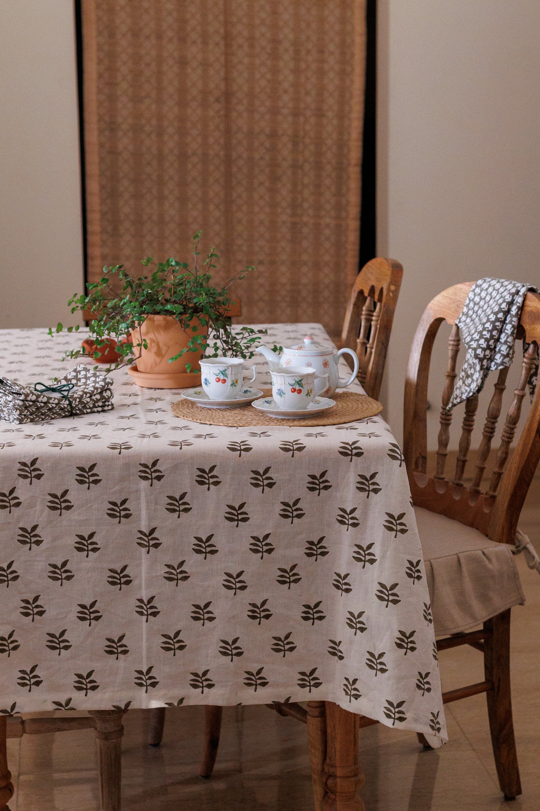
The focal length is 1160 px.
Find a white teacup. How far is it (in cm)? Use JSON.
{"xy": [296, 387], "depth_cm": 207.8}
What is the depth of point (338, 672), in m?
1.999
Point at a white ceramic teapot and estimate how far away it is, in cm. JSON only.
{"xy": [313, 360], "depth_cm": 222.1}
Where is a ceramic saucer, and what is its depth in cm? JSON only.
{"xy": [294, 412], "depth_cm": 207.6}
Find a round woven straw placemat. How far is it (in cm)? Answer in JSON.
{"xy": [254, 416], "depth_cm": 210.0}
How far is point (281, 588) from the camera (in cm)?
196.5
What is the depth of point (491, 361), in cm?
243.5
